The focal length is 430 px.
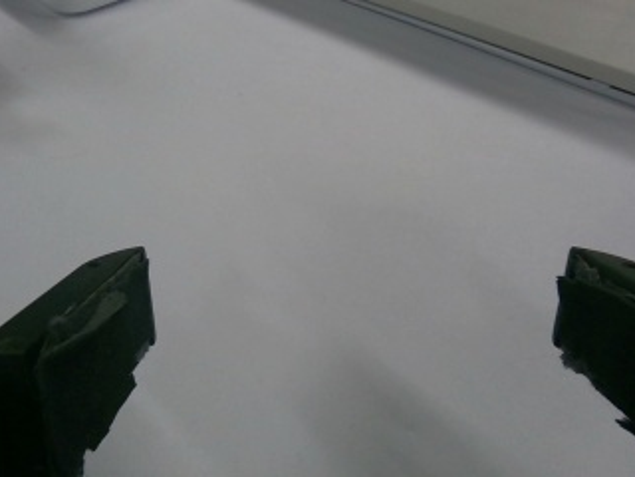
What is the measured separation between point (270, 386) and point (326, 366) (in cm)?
2.0

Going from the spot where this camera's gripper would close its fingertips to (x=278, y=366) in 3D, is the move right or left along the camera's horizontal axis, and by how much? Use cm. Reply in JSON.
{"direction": "left", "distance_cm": 2.1}

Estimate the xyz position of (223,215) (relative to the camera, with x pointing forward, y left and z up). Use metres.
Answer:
(0.190, 0.042, 0.010)

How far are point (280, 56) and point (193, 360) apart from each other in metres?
0.199

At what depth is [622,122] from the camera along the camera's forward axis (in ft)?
0.715

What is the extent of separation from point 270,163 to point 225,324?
8.6cm

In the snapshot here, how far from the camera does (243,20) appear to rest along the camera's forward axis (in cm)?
30.3

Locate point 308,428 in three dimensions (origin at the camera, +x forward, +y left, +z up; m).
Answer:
(0.135, 0.003, -0.059)

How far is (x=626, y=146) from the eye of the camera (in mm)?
207

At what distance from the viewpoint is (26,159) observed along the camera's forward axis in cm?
21.7

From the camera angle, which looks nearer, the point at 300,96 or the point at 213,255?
the point at 213,255

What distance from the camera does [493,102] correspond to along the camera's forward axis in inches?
9.17

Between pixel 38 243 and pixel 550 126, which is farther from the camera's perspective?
pixel 550 126

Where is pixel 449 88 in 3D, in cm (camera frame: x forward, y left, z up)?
(24.2, -7.4, 8.4)

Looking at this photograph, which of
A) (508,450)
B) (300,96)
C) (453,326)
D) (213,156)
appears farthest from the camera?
(300,96)

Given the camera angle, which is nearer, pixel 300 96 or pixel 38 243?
pixel 38 243

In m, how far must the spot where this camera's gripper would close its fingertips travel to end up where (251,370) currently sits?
0.060

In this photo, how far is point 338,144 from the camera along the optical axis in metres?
0.217

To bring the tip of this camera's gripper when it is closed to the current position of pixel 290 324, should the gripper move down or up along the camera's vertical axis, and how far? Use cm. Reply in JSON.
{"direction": "down", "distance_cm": 2.5}

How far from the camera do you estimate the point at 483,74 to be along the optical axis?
9.79 inches

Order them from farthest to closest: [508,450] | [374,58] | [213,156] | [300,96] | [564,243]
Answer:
[374,58] > [300,96] > [213,156] > [564,243] > [508,450]

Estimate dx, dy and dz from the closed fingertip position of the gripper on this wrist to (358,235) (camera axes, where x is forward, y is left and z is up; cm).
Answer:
(6.9, -0.9, 0.8)

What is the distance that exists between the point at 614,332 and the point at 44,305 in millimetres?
96

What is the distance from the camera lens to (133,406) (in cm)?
14.0

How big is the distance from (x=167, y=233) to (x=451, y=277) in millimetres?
119

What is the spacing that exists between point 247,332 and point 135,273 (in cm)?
7.8

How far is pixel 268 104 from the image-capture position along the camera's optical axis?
0.240 m
